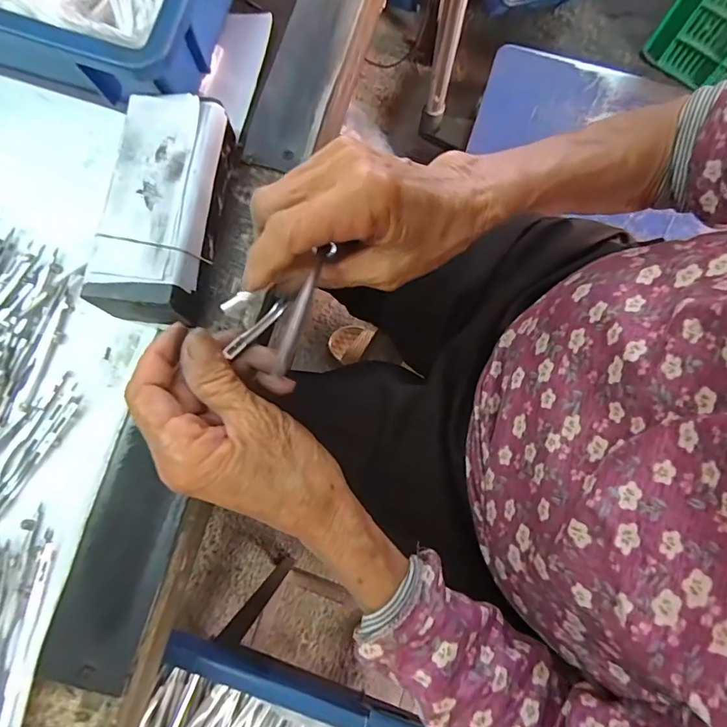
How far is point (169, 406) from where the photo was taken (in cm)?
20.2

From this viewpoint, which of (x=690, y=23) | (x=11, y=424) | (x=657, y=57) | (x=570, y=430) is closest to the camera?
(x=570, y=430)

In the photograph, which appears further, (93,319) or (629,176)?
(93,319)

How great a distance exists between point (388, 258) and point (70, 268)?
252 mm

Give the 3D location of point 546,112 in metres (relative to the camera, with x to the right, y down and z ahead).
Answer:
(0.399, -0.546, 1.006)

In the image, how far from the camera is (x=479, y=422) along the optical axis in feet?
1.09

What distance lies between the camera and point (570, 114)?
1012mm

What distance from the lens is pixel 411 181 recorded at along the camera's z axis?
0.21 m

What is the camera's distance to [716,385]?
0.21 metres

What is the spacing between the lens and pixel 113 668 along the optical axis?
26.9cm

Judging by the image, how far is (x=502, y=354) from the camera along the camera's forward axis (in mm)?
339

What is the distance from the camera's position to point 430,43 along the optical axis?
3.971 feet

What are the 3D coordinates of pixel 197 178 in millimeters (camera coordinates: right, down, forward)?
(-109, -122, 303)

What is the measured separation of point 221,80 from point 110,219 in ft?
0.55

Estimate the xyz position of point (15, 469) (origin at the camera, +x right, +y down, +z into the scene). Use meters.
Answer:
(-0.225, 0.069, 0.299)

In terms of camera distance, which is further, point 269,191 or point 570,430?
point 570,430

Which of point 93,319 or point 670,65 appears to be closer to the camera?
point 93,319

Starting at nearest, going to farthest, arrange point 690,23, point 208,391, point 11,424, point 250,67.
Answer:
point 208,391 → point 11,424 → point 250,67 → point 690,23

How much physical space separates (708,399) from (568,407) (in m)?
0.07

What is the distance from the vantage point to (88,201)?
1.141 feet

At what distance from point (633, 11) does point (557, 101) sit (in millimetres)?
558

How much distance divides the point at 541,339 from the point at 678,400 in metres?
0.09

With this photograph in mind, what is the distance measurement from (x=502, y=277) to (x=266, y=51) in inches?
11.16
